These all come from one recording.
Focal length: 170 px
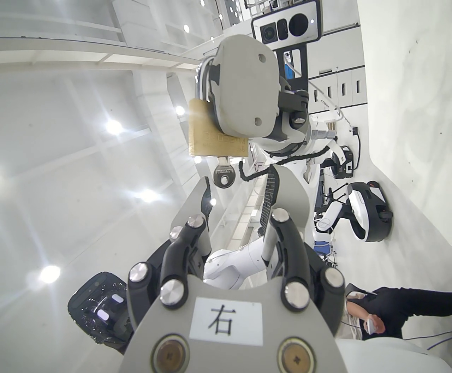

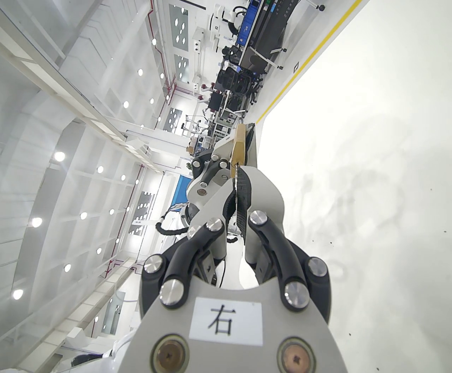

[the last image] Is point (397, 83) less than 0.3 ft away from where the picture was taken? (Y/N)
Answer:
N
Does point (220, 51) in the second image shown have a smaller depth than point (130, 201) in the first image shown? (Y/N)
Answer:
N
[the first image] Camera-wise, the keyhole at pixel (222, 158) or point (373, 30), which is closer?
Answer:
the keyhole at pixel (222, 158)
